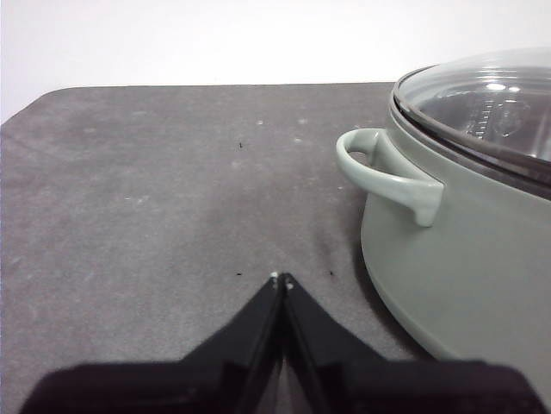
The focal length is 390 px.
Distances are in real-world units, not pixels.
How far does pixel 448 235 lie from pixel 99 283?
241 millimetres

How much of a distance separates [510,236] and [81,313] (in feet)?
0.85

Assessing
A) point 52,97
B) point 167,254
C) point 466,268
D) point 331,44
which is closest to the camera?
point 466,268

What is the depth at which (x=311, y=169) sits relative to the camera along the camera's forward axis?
44.9 cm

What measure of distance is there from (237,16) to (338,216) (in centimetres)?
46.5

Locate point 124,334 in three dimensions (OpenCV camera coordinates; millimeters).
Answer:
(-101, 81, 253)

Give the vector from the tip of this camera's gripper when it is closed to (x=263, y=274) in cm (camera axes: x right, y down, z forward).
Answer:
(-1.4, 2.5, 16.9)

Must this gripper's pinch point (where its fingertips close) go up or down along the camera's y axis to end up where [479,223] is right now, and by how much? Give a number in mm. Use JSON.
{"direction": "up", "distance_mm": 20}

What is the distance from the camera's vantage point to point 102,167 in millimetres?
438

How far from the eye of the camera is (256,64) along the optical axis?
0.71m

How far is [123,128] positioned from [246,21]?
0.964ft

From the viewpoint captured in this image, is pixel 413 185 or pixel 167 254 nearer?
pixel 413 185

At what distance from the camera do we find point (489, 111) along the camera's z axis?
301 mm

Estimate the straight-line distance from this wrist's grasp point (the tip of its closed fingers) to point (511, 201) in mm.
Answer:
101

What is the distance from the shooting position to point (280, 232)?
1.139 ft

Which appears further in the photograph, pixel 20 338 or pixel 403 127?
pixel 20 338

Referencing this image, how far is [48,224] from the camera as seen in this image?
348 mm

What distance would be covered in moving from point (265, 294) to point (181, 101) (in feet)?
1.91

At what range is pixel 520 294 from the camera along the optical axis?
0.553 ft

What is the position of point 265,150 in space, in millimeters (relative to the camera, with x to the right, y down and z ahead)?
(-21, -72, 489)

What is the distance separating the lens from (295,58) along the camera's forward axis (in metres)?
0.72

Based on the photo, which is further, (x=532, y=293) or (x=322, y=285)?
(x=322, y=285)

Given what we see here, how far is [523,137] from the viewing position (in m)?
0.30

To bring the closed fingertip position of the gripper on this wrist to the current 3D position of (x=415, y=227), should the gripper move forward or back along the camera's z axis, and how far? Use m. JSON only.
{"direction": "forward", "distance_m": 0.077}

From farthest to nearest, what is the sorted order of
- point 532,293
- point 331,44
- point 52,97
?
point 331,44
point 52,97
point 532,293

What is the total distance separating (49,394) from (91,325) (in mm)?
232

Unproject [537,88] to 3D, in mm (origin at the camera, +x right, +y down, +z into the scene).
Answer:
(200, -93, 307)
